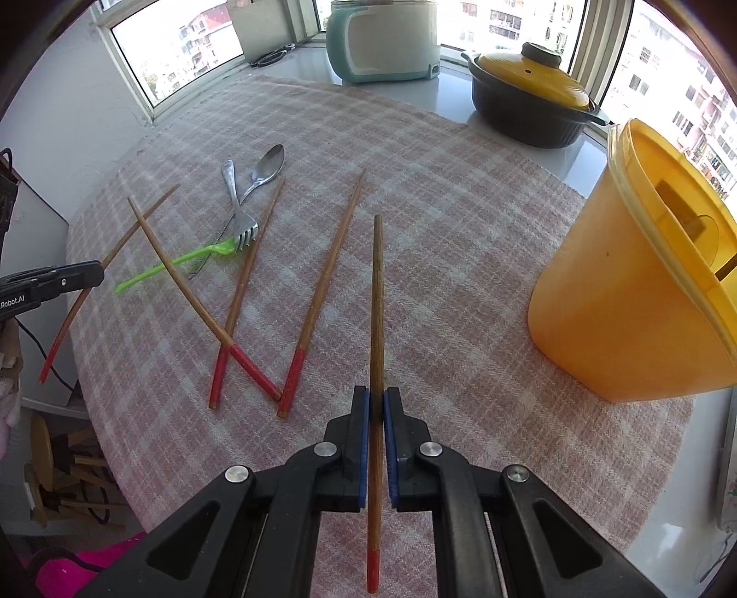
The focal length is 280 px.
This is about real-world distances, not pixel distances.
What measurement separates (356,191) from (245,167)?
14.7cm

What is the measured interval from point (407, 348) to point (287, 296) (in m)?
0.096

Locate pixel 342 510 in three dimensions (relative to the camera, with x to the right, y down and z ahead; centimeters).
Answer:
(-0.8, 5.3, 6.5)

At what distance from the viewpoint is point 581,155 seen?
24.9 cm

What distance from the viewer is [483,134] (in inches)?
10.13

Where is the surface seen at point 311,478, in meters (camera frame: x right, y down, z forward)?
(-0.016, 0.042, 0.066)

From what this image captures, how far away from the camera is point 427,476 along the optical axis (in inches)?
2.83

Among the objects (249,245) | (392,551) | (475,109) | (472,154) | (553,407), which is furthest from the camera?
(475,109)

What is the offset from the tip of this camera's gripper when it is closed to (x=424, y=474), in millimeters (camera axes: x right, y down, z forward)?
(14, 8, -57)

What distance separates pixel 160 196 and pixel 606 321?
0.457 m

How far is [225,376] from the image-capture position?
0.186 meters

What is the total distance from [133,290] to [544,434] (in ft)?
1.289

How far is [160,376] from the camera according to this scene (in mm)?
189

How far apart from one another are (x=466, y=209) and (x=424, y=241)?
0.052m

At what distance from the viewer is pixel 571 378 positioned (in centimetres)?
16.4

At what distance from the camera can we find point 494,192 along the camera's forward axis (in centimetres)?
22.3

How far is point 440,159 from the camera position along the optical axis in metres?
0.242

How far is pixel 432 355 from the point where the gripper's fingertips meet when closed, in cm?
6.5

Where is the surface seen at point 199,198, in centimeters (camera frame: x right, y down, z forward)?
(-19.4, -13.8, 25.5)

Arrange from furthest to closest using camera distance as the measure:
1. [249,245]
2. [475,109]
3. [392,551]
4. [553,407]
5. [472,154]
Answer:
1. [475,109]
2. [472,154]
3. [249,245]
4. [553,407]
5. [392,551]

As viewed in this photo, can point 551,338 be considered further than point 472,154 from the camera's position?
No

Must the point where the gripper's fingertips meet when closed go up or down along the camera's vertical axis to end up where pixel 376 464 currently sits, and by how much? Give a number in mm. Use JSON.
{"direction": "down", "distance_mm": 30}

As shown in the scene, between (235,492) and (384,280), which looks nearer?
(235,492)

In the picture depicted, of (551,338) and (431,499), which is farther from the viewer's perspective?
(551,338)

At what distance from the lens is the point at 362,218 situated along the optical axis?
0.221m

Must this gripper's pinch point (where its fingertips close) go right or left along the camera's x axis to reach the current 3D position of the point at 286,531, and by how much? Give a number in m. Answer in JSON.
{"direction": "left", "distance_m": 0.020}

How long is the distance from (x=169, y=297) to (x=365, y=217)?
194mm
